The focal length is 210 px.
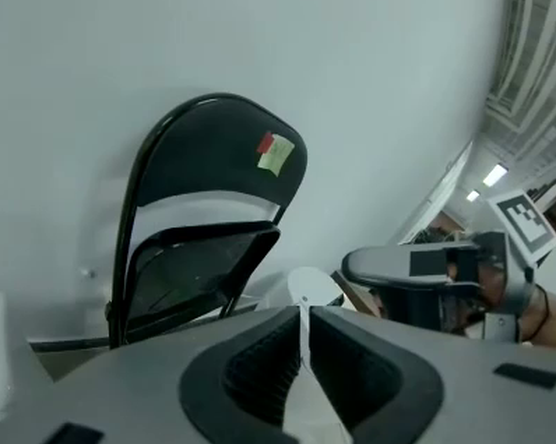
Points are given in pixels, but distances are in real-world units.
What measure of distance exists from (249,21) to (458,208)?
669.5 centimetres

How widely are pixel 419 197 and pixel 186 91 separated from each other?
2618 millimetres

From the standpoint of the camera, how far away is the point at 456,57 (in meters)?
0.64

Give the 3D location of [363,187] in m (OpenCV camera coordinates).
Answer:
(0.446, -0.176, 1.027)

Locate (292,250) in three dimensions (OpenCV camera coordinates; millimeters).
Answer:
(71, 143, 1038)

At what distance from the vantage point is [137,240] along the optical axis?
0.47 metres

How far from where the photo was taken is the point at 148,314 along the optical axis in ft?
1.86

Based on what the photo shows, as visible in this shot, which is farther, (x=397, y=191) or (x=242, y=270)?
(x=397, y=191)

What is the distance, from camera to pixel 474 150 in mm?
2763

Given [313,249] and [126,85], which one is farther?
[313,249]

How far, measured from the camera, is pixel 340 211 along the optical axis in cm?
106.1

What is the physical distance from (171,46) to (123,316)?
1.841 feet

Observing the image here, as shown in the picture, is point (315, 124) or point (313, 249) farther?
point (313, 249)

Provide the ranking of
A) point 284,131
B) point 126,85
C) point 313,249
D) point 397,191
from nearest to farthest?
point 126,85
point 284,131
point 313,249
point 397,191

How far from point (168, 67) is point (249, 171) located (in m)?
0.25

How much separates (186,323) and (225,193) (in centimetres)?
46.8

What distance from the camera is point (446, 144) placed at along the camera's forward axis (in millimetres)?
1472

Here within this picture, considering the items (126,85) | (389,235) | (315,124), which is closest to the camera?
(126,85)

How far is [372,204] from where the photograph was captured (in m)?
1.30

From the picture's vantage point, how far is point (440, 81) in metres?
0.72

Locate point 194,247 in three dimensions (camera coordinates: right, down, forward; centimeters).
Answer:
(-18.9, 6.0, 47.0)

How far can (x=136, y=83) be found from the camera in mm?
261

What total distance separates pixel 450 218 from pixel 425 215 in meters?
2.58
